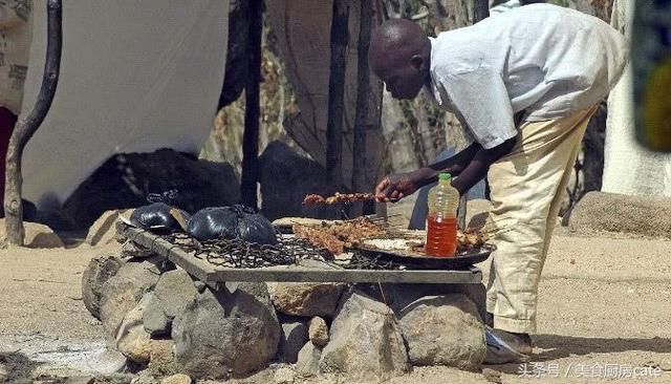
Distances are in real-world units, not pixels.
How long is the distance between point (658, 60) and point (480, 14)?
3146 mm

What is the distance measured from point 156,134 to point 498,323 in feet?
36.6

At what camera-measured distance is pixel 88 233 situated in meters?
17.6

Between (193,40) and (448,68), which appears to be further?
(193,40)

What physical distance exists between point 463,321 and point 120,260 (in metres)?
2.50

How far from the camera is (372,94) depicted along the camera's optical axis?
68.2ft

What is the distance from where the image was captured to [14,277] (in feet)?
43.9

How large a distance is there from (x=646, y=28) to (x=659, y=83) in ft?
1.69

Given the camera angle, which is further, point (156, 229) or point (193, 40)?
point (193, 40)

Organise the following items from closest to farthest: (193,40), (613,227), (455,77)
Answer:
(455,77)
(613,227)
(193,40)

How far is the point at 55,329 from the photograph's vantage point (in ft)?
35.3

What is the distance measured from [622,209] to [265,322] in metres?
8.59

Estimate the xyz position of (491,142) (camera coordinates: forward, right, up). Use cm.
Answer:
(893, 66, 21)

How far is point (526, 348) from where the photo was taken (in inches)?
363

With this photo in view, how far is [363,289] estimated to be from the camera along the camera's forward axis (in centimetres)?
884

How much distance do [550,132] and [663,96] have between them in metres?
10.2

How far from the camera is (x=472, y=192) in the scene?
786 inches

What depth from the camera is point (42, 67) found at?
689 inches

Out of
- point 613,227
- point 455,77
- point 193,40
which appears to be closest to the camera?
point 455,77

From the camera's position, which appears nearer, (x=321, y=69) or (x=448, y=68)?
(x=448, y=68)

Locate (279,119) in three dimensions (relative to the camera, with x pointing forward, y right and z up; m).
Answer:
(27.83, -0.74, 0.96)

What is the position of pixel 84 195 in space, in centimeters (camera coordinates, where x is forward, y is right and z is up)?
(1937, -230, -3)

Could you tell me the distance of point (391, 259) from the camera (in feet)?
28.7
